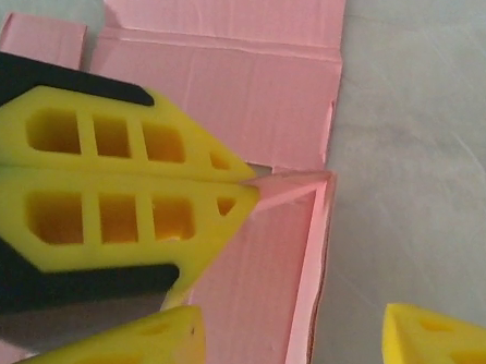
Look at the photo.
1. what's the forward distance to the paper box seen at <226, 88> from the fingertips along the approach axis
The paper box seen at <226, 88> is 90 millimetres ahead.
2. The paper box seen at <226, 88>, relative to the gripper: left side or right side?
Hmm, left.
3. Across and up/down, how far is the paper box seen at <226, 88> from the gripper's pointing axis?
The alignment correction needed for the paper box seen at <226, 88> in the end effector's frame is 24 millimetres to the left and 27 millimetres up.
